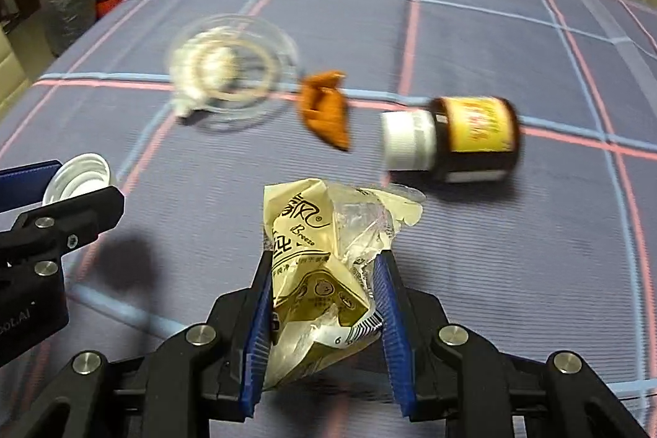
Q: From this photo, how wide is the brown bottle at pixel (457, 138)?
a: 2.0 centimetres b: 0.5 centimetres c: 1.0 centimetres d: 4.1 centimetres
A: d: 4.1 centimetres
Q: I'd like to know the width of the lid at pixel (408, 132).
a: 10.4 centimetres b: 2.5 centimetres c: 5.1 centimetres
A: b: 2.5 centimetres
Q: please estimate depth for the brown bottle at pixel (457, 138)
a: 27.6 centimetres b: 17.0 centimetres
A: b: 17.0 centimetres
